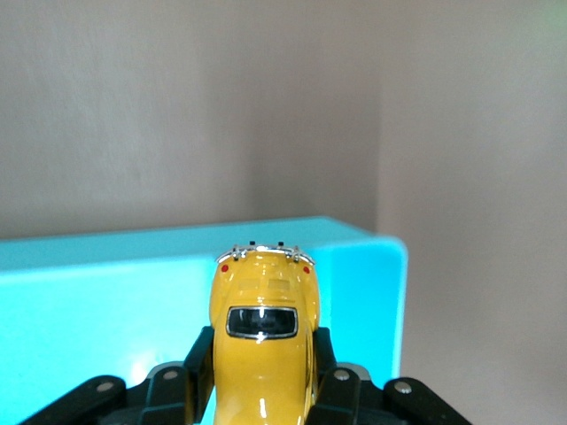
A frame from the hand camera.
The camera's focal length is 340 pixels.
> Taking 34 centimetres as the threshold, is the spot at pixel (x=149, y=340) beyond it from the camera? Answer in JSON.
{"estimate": false}
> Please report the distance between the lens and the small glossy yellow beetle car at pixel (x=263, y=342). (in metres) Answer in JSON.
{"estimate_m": 0.124}
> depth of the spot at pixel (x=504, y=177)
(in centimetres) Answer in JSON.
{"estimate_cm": 31.0}
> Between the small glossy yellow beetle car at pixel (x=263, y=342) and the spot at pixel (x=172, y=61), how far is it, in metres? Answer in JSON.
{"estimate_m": 0.197}
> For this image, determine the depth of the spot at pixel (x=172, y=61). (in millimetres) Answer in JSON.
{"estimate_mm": 231}
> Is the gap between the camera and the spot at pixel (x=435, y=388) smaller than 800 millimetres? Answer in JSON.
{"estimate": true}
